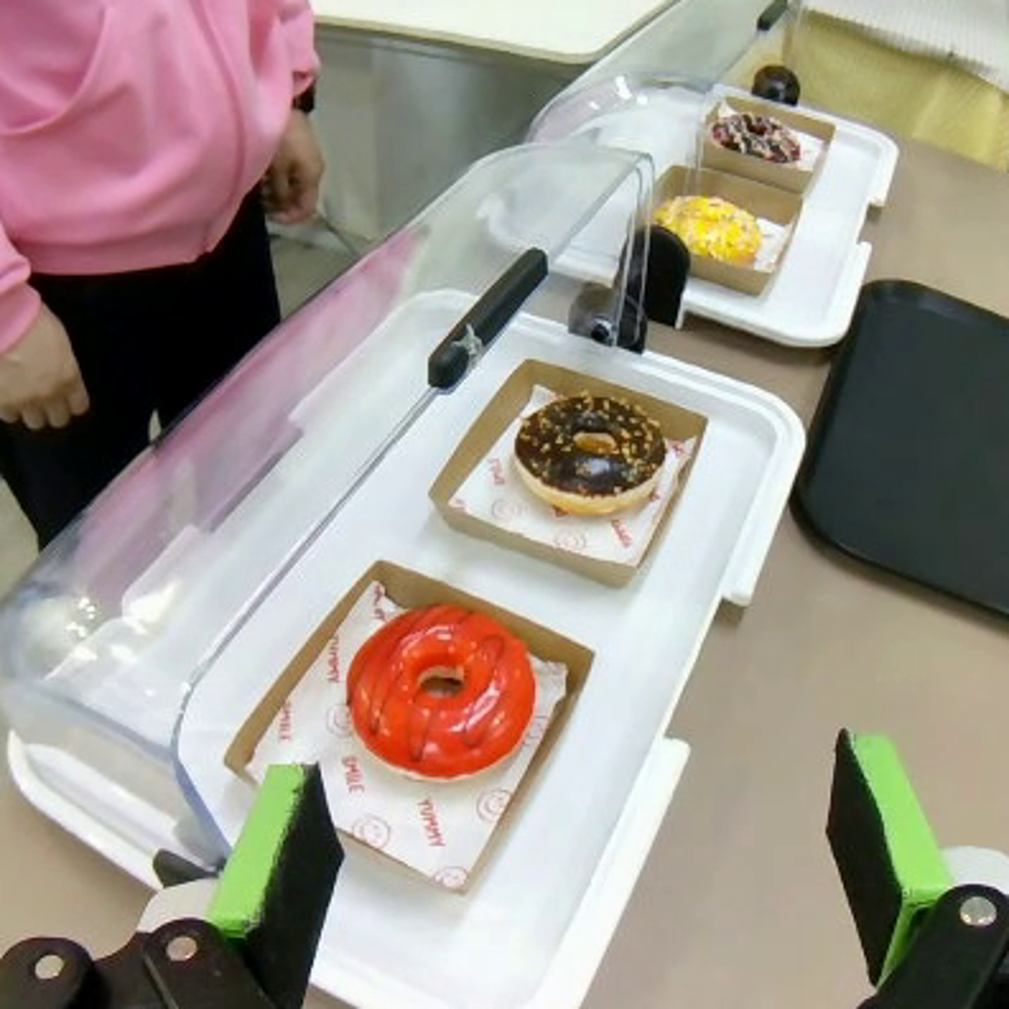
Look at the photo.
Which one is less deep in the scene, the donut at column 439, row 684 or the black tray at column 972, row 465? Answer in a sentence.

Of the donut at column 439, row 684 and the black tray at column 972, row 465, the shallower in depth is the donut.

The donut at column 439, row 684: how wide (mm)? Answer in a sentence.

The donut at column 439, row 684 is approximately 91 millimeters in width.

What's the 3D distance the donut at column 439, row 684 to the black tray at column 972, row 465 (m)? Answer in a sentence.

The distance of the donut at column 439, row 684 from the black tray at column 972, row 465 is about 0.42 meters.

